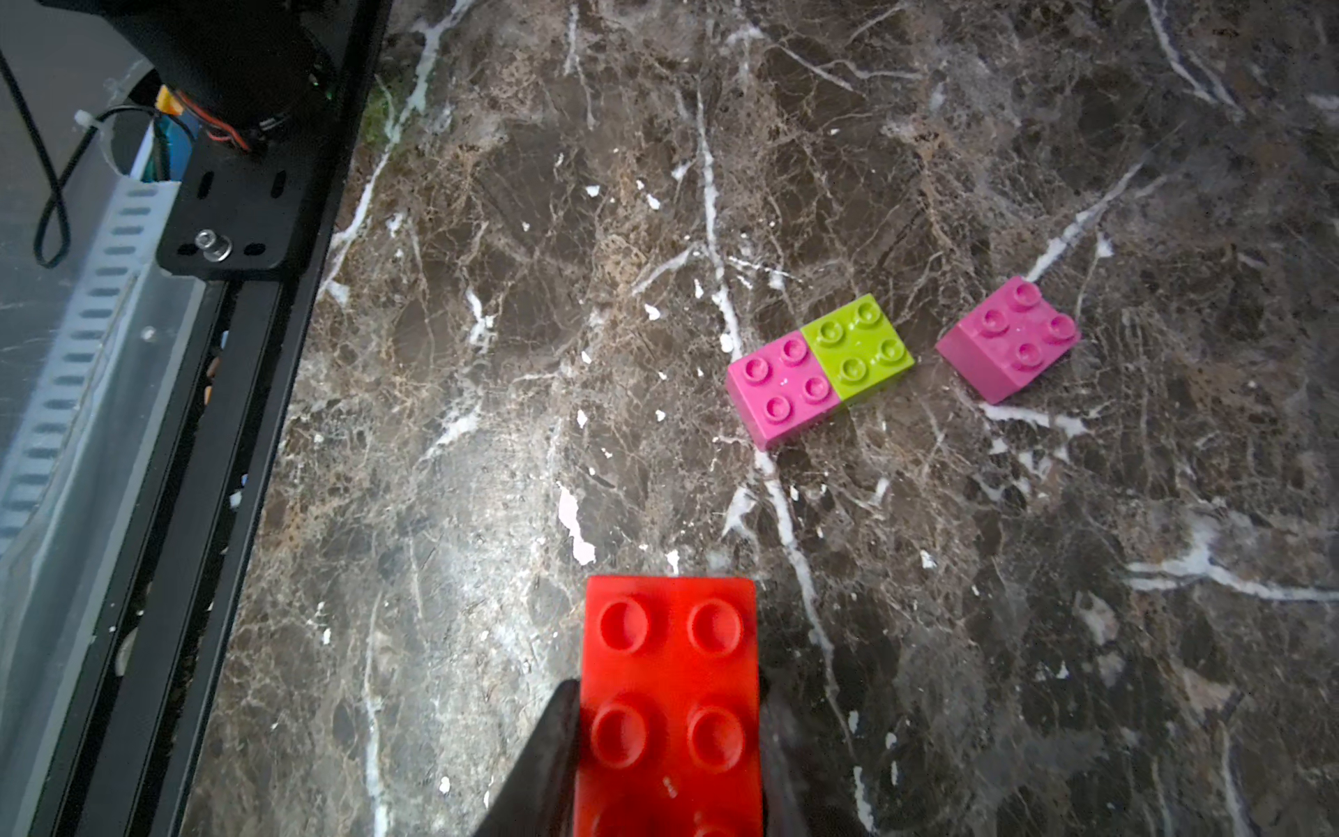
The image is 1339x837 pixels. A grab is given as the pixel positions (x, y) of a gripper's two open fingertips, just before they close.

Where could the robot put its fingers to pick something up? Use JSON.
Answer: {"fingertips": [[967, 244], [1029, 462]]}

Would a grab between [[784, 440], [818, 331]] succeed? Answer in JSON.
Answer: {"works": false, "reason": "too_narrow"}

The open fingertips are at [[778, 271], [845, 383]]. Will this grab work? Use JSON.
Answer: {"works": false, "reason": "finger_hits_object"}

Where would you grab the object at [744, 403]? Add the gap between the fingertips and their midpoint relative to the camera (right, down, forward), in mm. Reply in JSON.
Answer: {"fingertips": [[778, 322], [846, 442]], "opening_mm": 54, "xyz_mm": [60, -19, 191]}

